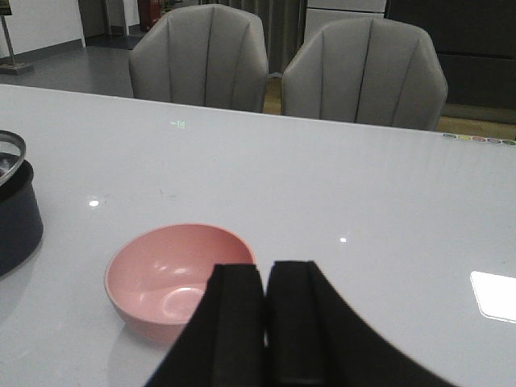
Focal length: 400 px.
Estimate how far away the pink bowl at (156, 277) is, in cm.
39.4
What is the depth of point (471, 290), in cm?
43.1
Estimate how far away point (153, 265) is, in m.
0.409
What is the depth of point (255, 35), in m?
1.292
